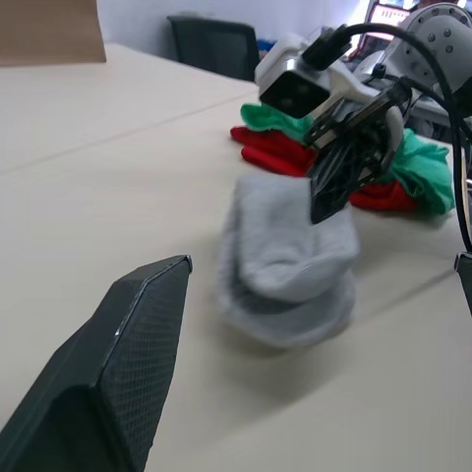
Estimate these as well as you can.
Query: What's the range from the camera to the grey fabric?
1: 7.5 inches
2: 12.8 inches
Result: 1
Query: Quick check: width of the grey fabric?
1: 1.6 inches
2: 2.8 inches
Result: 2
